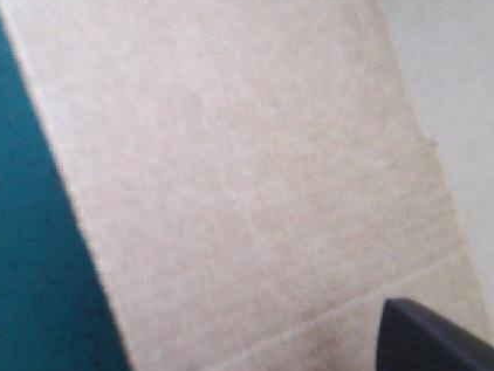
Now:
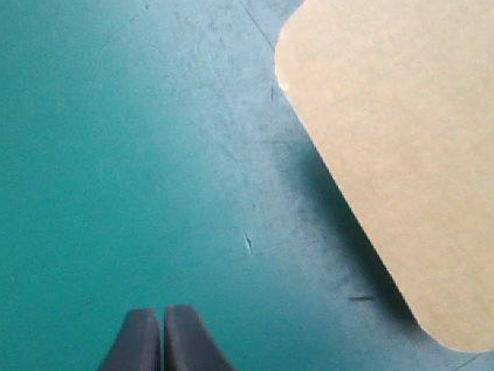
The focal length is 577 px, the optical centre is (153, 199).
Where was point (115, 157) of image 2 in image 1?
out of view
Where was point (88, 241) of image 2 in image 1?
out of view
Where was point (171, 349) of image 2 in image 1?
on the gripper
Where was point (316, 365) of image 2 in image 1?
out of view
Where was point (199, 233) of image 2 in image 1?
out of view
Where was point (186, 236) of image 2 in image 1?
out of view
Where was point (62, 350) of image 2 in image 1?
out of view
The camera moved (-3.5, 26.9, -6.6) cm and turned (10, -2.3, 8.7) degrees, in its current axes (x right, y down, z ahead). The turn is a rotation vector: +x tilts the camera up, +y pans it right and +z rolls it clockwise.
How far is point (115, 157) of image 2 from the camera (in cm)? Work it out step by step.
Match in image 1: out of view, so can't triangulate
Depth ~ 27.8 cm
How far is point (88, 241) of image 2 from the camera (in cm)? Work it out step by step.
Match in image 1: out of view, so can't triangulate
Depth ~ 27.6 cm
